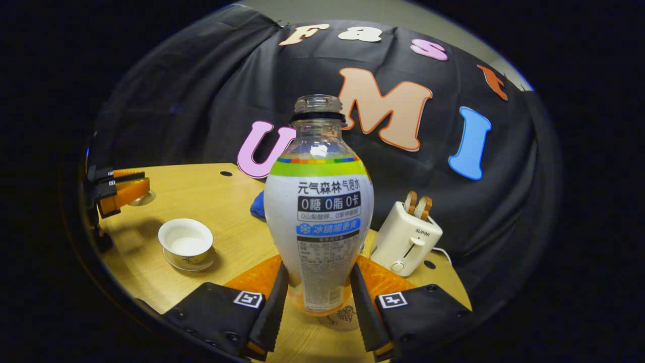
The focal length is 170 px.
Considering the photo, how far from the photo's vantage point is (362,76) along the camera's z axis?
0.546 m

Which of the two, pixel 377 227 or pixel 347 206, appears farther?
pixel 377 227

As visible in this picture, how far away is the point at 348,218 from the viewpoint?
0.068 meters

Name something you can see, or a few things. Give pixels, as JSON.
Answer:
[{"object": "uncapped water bottle", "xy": [318, 211]}, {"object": "coaster", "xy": [342, 319]}]

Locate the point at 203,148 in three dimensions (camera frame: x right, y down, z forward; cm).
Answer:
(-79.6, -27.7, 83.9)

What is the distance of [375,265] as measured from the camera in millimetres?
108

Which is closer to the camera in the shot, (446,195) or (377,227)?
(446,195)

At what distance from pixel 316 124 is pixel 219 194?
0.532 metres

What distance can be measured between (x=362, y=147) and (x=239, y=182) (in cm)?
54.5

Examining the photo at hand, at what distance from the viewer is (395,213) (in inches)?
15.14

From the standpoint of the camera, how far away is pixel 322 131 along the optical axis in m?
0.083

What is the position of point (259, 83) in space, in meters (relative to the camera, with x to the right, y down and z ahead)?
(-0.401, -0.724, 0.776)

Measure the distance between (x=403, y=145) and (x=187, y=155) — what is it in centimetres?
116.5

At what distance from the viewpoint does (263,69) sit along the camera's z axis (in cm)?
74.9

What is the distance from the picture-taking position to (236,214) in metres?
0.400

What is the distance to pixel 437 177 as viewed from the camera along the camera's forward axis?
0.477 metres

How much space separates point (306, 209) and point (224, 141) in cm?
105.4

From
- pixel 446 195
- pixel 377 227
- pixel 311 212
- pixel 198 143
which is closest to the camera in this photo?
pixel 311 212
